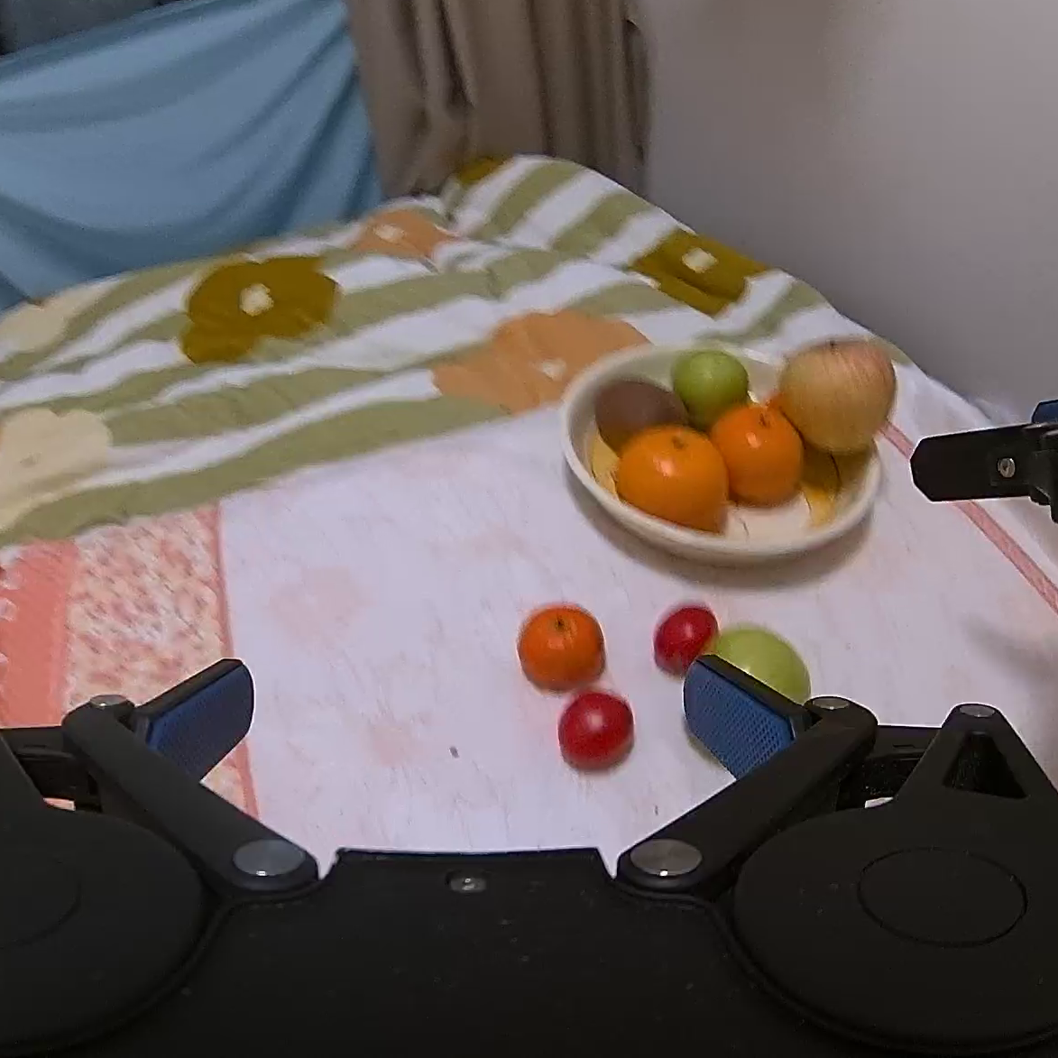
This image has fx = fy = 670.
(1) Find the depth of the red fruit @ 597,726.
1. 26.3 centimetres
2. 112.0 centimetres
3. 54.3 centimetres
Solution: 1. 26.3 centimetres
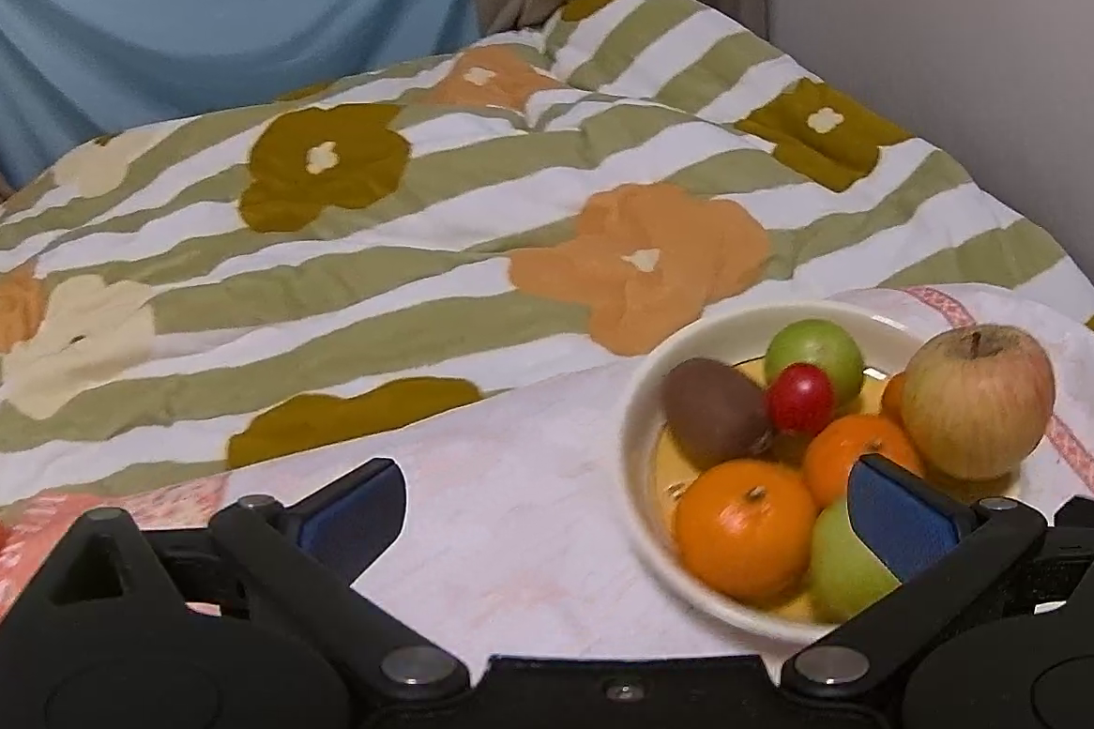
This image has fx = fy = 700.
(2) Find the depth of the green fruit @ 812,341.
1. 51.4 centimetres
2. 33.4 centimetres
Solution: 2. 33.4 centimetres
